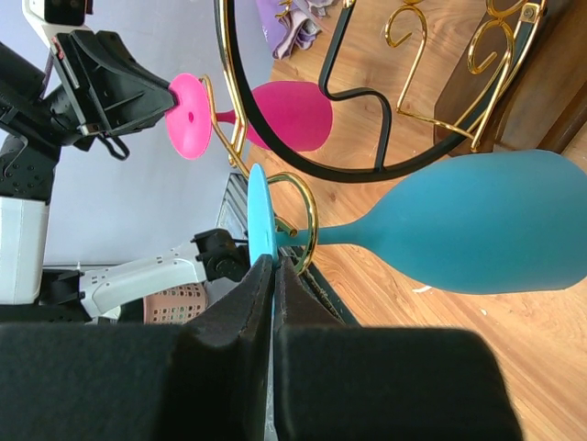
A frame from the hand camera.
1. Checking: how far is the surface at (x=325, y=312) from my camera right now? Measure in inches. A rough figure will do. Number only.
3
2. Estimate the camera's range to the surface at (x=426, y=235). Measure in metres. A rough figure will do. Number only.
0.17
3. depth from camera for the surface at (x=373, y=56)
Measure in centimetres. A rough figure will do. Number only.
50
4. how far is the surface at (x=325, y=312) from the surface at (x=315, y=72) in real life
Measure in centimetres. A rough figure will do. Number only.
60
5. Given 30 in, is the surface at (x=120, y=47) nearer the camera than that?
yep
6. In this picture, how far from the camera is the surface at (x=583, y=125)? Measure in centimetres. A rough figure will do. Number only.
28
